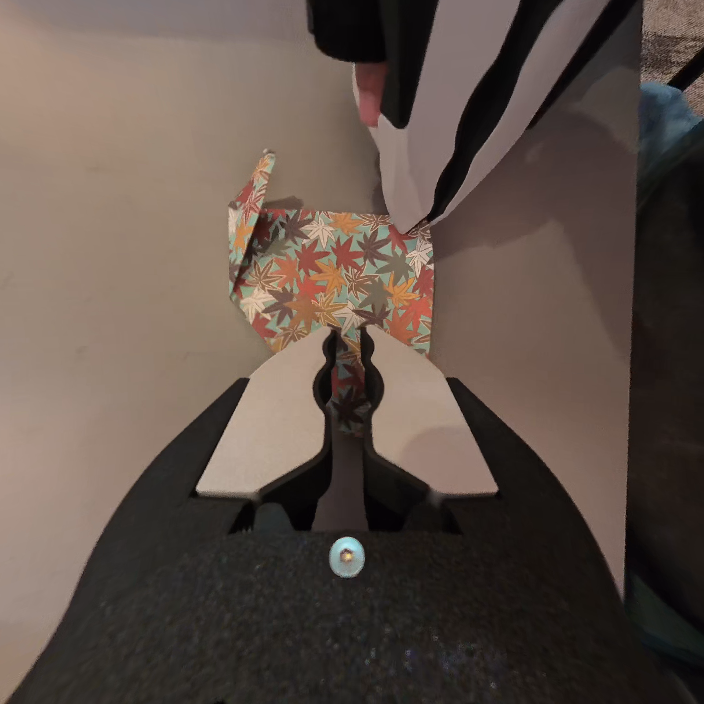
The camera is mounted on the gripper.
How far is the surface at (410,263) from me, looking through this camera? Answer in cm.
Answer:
15.3 cm
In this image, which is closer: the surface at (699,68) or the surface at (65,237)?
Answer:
the surface at (65,237)
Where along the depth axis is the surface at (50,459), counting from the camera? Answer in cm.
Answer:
14.7 cm
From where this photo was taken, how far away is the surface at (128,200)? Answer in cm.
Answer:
16.0 cm
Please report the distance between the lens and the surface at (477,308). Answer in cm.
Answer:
15.0 cm
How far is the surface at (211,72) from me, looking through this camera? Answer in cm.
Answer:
16.7 cm
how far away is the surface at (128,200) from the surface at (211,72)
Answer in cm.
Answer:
8.7 cm
